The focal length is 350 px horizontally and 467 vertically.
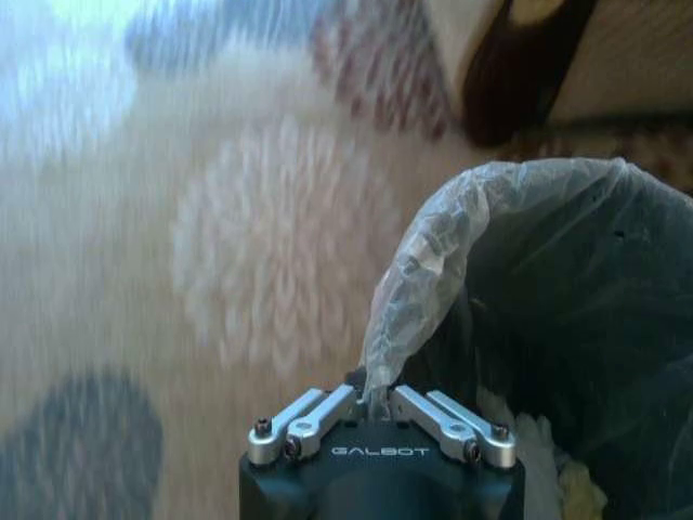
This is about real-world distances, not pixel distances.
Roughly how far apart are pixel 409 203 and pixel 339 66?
0.968 ft

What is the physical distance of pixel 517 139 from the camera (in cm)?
77.7

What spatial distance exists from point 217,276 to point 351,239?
22.5 centimetres

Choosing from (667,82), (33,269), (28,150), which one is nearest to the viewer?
(33,269)

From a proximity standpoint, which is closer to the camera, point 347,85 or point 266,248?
point 266,248

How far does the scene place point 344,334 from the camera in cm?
54.7

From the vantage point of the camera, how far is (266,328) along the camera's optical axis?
0.529m

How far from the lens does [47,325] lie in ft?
1.646

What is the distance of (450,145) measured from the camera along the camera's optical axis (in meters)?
0.737

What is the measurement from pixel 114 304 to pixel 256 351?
0.714ft

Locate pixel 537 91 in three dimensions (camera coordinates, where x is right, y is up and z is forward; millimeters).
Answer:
(365, 251, 684)

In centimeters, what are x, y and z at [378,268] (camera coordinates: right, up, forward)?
(4.7, -0.7, 60.5)

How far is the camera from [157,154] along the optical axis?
608mm

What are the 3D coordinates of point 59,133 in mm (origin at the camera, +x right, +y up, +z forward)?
(-513, 169, 614)

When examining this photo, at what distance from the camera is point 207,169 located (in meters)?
0.602

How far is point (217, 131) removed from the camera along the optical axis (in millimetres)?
632

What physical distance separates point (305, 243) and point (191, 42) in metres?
0.402

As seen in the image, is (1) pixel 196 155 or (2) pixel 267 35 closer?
(1) pixel 196 155

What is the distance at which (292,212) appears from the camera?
61.6 centimetres

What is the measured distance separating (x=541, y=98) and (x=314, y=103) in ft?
1.487

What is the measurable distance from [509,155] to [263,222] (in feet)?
1.741

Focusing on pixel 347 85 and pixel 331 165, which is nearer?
pixel 331 165

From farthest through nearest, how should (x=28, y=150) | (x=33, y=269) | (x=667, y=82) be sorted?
(x=667, y=82) → (x=28, y=150) → (x=33, y=269)
